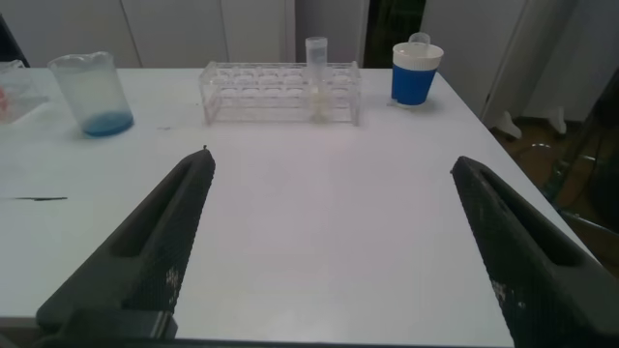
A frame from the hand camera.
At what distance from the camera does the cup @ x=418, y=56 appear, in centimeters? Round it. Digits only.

48

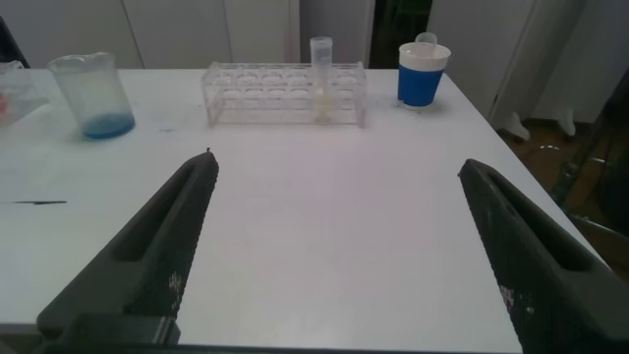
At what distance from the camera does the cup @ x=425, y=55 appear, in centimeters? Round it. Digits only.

49

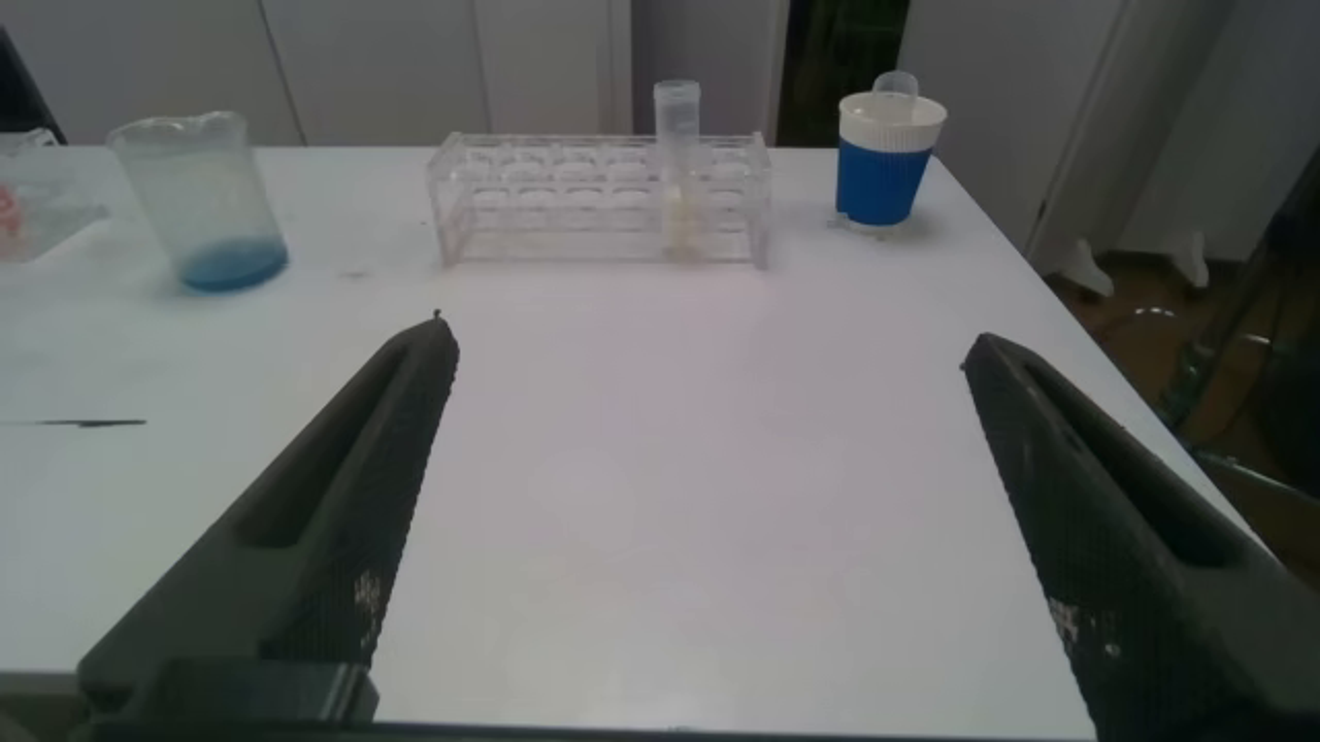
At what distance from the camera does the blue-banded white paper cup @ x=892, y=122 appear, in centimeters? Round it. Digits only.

49

